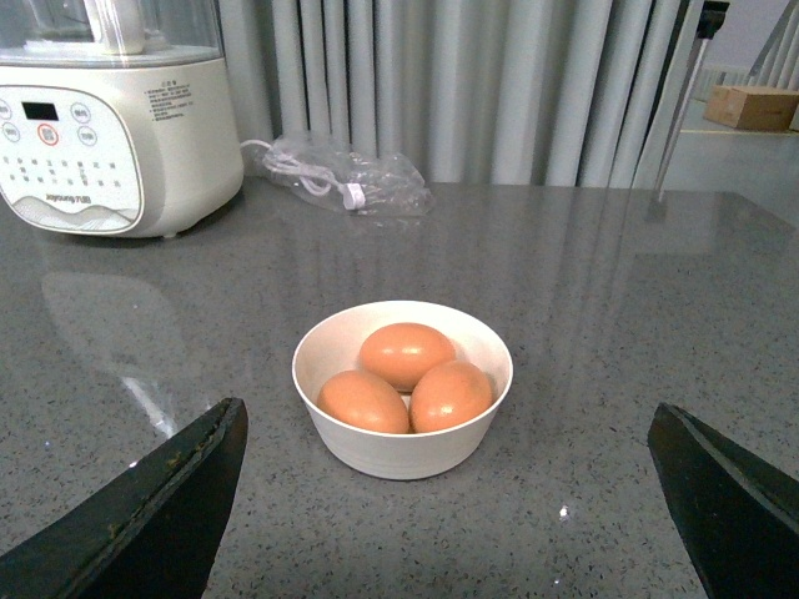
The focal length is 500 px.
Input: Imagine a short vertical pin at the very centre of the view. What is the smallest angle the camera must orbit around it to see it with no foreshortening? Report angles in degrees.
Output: 30°
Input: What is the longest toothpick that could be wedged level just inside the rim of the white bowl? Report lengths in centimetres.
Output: 11.0 cm
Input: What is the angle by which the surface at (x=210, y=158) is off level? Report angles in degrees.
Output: 90°
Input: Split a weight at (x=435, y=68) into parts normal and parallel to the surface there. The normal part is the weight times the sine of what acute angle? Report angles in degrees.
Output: 2°
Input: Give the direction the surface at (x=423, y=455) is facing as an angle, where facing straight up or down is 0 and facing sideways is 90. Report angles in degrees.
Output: 77°
